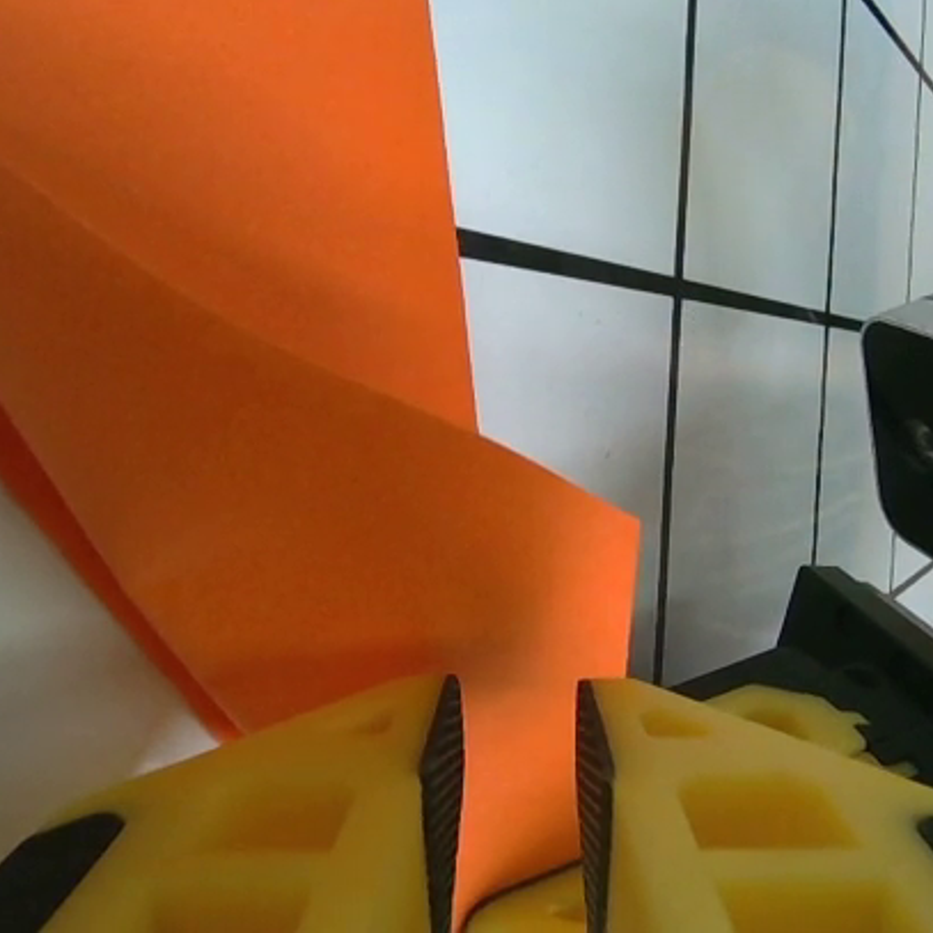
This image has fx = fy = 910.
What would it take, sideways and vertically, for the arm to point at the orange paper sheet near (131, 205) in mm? Left 37 millimeters, then up 50 millimeters
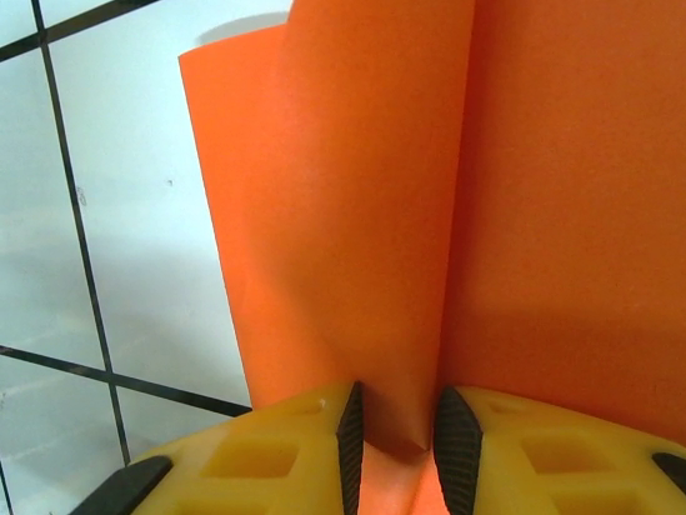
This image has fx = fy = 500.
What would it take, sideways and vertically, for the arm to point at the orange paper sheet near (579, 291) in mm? Right 23 millimeters, then up 33 millimeters
